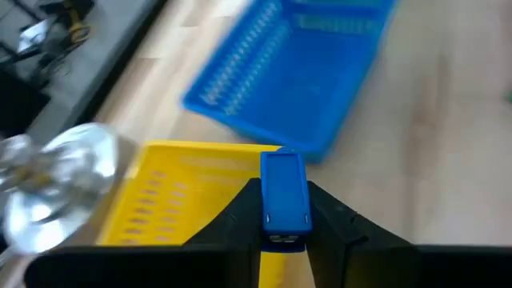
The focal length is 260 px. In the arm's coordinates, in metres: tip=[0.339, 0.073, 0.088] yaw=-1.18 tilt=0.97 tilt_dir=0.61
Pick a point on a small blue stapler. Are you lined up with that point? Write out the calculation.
Small blue stapler: pixel (285, 192)
Where the gripper would land, going straight down: (282, 191)
Error right in the image ≈ 0.005 m
Error up in the image ≈ -0.009 m
Image right, in the arm's axes = (cos(yaw), sin(yaw)) = (cos(-1.18), sin(-1.18)) = (0.381, -0.925)
Image up, in the arm's axes = (-sin(yaw), cos(yaw)) = (0.925, 0.381)
Move = error right · image right + error up · image up = 0.005 · (0.381, -0.925) + (-0.009) · (0.925, 0.381) = (-0.006, -0.008) m
Goal = tip + move = (0.339, 0.073) + (-0.006, -0.008) = (0.333, 0.065) m
Length of the move = √((-0.006)² + (-0.008)²) = 0.010 m
Lined up (within 0.02 m)? 0.010 < 0.02, so yes
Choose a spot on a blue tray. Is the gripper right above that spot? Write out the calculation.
Blue tray: pixel (296, 72)
Where the gripper would land, going straight down: (282, 191)
Error right in the image ≈ 0.005 m
Error up in the image ≈ 0.144 m
Image right, in the arm's axes = (cos(yaw), sin(yaw)) = (cos(-1.18), sin(-1.18)) = (0.381, -0.925)
Image up, in the arm's axes = (-sin(yaw), cos(yaw)) = (0.925, 0.381)
Move = error right · image right + error up · image up = 0.005 · (0.381, -0.925) + 0.144 · (0.925, 0.381) = (0.135, 0.050) m
Goal = tip + move = (0.339, 0.073) + (0.135, 0.050) = (0.474, 0.123) m
Length of the move = √(0.135² + 0.050²) = 0.144 m
Lined up (within 0.02 m)? 0.144 ≥ 0.02, so no
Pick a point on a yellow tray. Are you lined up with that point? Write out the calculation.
Yellow tray: pixel (184, 192)
Where the gripper would land, going straight down: (282, 191)
Error right in the image ≈ -0.093 m
Error up in the image ≈ 0.039 m
Image right, in the arm's axes = (cos(yaw), sin(yaw)) = (cos(-1.18), sin(-1.18)) = (0.381, -0.925)
Image up, in the arm's axes = (-sin(yaw), cos(yaw)) = (0.925, 0.381)
Move = error right · image right + error up · image up = -0.093 · (0.381, -0.925) + 0.039 · (0.925, 0.381) = (0.001, 0.101) m
Goal = tip + move = (0.339, 0.073) + (0.001, 0.101) = (0.340, 0.174) m
Length of the move = √(0.001² + 0.101²) = 0.101 m
Lined up (within 0.02 m)? 0.101 ≥ 0.02, so no
